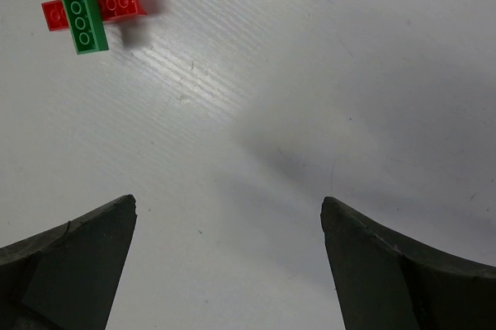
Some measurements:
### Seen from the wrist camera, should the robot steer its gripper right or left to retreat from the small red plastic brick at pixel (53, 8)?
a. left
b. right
b

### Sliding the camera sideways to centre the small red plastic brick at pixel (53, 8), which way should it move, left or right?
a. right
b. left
b

